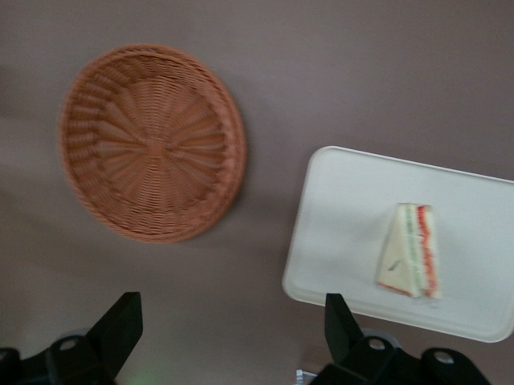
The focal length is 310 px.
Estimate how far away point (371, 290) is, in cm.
52.2
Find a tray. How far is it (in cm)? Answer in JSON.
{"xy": [354, 188], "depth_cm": 49.3}
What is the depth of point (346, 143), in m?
0.482
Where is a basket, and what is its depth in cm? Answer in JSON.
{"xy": [154, 143], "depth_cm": 50.1}
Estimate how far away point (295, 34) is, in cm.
45.9
